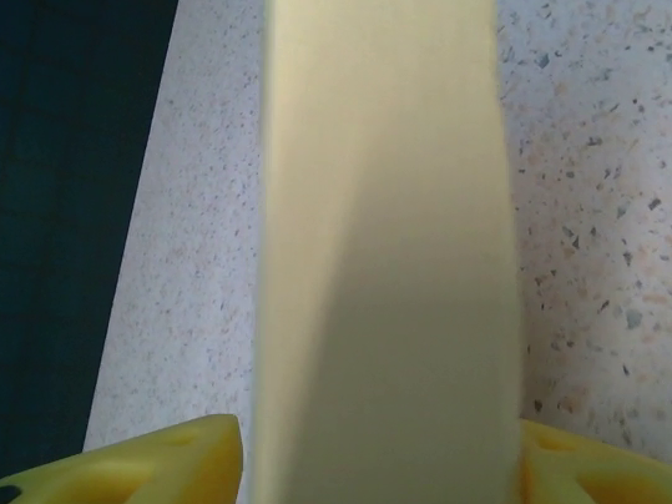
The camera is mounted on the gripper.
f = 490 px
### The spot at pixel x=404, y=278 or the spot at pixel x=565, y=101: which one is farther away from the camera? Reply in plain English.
Given the spot at pixel x=404, y=278 and the spot at pixel x=565, y=101, the farther one from the lens is the spot at pixel x=565, y=101.

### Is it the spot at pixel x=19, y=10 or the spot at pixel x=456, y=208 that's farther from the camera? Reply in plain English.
Of the spot at pixel x=19, y=10 and the spot at pixel x=456, y=208, the more distant from the viewpoint is the spot at pixel x=19, y=10.

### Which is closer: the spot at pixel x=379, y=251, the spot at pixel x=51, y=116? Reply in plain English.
In the comparison between the spot at pixel x=379, y=251 and the spot at pixel x=51, y=116, the closer to the camera is the spot at pixel x=379, y=251.

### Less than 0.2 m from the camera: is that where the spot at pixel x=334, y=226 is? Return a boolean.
true

